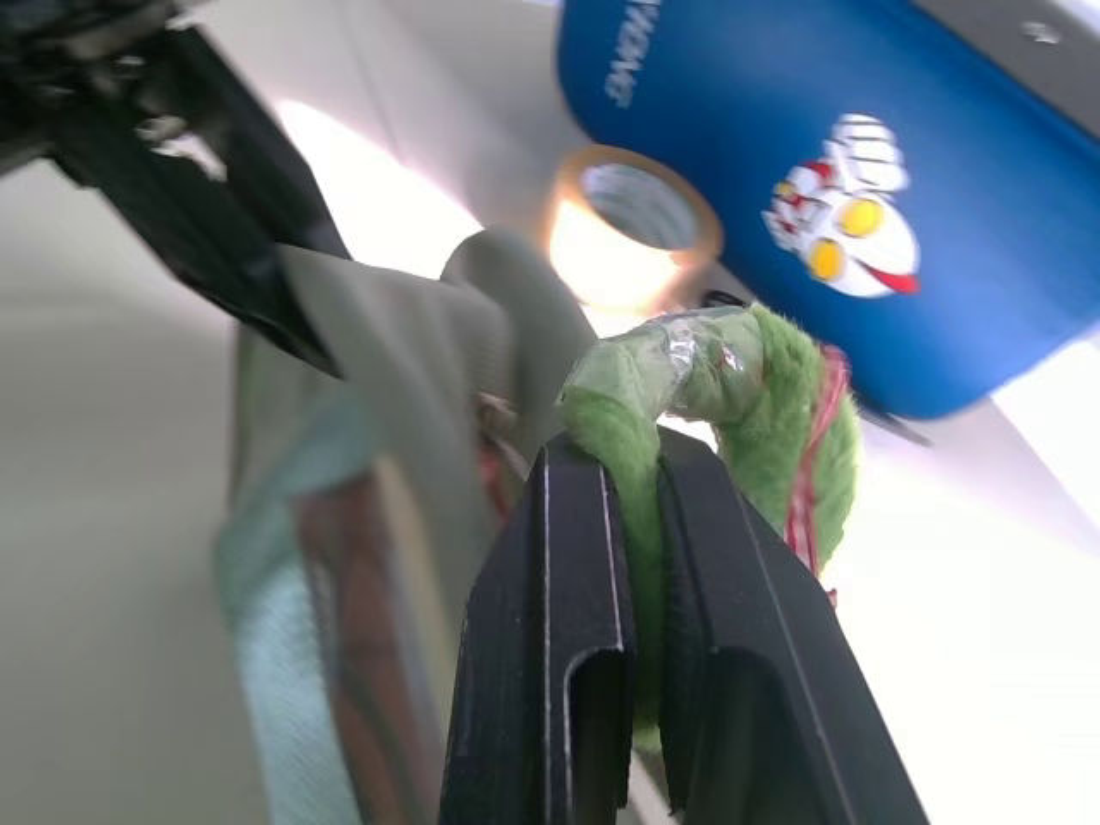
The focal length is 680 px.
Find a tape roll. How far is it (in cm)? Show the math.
Pixel: (605, 253)
Endpoints: (562, 164), (677, 287)
Apparent span = √((677 - 562)² + (287 - 164)²) = 168 px
Physical span ≈ 8.9 cm
Distance from the camera = focal length · physical span / apparent span = 680 · 8.9 / 168 = 36.0 cm
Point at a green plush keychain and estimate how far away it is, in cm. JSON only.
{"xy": [739, 370], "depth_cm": 10.4}
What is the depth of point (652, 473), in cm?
7.6
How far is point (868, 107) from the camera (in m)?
0.334
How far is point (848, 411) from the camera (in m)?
0.110
